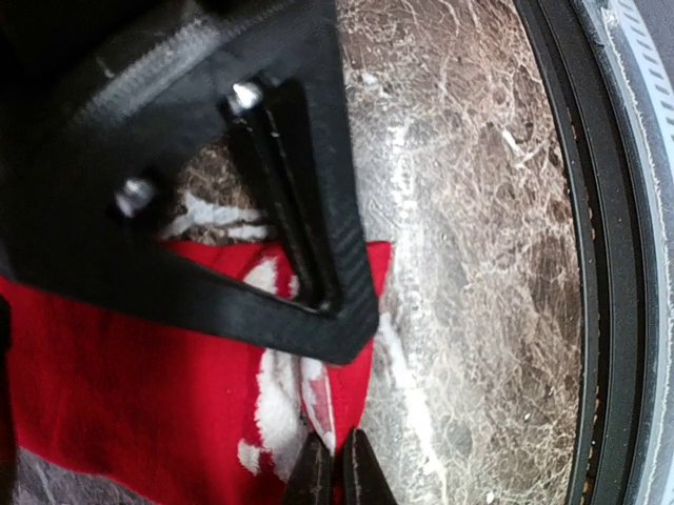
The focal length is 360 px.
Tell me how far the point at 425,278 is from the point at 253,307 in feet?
0.204

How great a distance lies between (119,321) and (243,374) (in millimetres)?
40

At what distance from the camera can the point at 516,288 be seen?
112mm

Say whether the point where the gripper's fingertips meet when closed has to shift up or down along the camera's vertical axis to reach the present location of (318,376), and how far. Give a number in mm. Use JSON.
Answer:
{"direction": "up", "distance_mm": 21}

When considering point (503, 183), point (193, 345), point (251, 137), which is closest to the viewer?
point (251, 137)

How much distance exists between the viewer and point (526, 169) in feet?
0.385

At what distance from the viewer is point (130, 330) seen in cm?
9.3

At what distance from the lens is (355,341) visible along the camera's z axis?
85mm

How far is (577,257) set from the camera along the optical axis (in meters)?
0.117

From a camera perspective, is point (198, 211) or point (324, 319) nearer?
point (324, 319)

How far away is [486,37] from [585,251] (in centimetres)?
9.6

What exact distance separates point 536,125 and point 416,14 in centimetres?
6.5

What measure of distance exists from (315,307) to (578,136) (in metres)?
0.134

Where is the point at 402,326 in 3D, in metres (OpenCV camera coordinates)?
(0.022, 0.022, 0.106)

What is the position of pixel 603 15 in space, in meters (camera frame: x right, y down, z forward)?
(0.156, -0.135, 0.131)

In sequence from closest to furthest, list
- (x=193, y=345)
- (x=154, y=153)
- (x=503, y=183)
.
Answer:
(x=154, y=153) → (x=193, y=345) → (x=503, y=183)

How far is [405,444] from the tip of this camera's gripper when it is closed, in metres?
0.027

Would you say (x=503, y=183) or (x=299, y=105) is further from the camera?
(x=503, y=183)

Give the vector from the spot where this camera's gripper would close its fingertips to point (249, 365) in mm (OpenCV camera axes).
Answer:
(-24, -21, 3)

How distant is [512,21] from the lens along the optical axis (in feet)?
0.415

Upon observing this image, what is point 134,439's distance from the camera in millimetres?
87

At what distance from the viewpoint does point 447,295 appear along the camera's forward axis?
0.109 m

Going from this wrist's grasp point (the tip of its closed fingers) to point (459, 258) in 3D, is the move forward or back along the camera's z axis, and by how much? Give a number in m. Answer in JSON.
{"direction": "forward", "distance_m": 0.020}

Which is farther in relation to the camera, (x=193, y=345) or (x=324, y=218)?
(x=193, y=345)

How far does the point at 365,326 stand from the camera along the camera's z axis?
85 mm

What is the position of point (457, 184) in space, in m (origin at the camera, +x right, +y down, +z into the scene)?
(0.043, -0.023, 0.113)

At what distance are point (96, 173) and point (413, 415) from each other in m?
0.105
